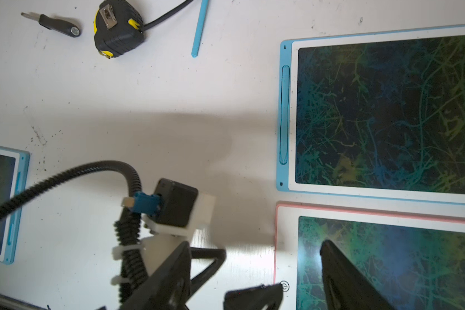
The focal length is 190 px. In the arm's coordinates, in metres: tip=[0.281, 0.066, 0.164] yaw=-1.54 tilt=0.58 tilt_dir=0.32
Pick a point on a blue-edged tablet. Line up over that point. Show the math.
Blue-edged tablet: pixel (400, 113)
Where the gripper would land: (273, 200)
Gap right in the picture: about 0.152 m
Gap up in the picture: about 0.102 m
Picture right, in the arm's axes = (cos(yaw), sin(yaw)) = (cos(-1.54), sin(-1.54)) = (0.031, -1.000)
Picture up, in the arm's axes = (-sin(yaw), cos(yaw)) = (1.000, 0.031)
Move = gap right * picture right + gap up * picture up = 0.152 * (0.031, -1.000) + 0.102 * (1.000, 0.031) = (0.107, -0.149) m
Target = tip + move = (0.281, 0.066) + (0.107, -0.149) = (0.388, -0.083) m
Distance to move = sqrt(0.107^2 + (-0.149)^2) = 0.183 m
Lined up already (within 0.02 m)? 0.183 >= 0.02, so no
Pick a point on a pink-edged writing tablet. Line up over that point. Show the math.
Pink-edged writing tablet: pixel (400, 266)
Where the gripper would land: (273, 200)
Gap right in the picture: about 0.146 m
Gap up in the picture: about -0.064 m
Picture right, in the arm's axes = (cos(yaw), sin(yaw)) = (cos(-1.54), sin(-1.54)) = (0.031, -1.000)
Picture up, in the arm's axes = (-sin(yaw), cos(yaw)) = (1.000, 0.031)
Move = gap right * picture right + gap up * picture up = 0.146 * (0.031, -1.000) + (-0.064) * (1.000, 0.031) = (-0.059, -0.148) m
Target = tip + move = (0.281, 0.066) + (-0.059, -0.148) = (0.222, -0.082) m
Distance to move = sqrt((-0.059)^2 + (-0.148)^2) = 0.159 m
Lined up already (within 0.02 m)? 0.159 >= 0.02, so no
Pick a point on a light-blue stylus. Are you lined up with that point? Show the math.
Light-blue stylus: pixel (201, 21)
Where the gripper would land: (273, 200)
Gap right in the picture: about -0.107 m
Gap up in the picture: about 0.245 m
Picture right, in the arm's axes = (cos(yaw), sin(yaw)) = (cos(-1.54), sin(-1.54)) = (0.031, -1.000)
Picture up, in the arm's axes = (-sin(yaw), cos(yaw)) = (1.000, 0.031)
Move = gap right * picture right + gap up * picture up = -0.107 * (0.031, -1.000) + 0.245 * (1.000, 0.031) = (0.242, 0.115) m
Target = tip + move = (0.281, 0.066) + (0.242, 0.115) = (0.523, 0.181) m
Distance to move = sqrt(0.242^2 + 0.115^2) = 0.268 m
Lined up (within 0.02 m)? 0.268 >= 0.02, so no
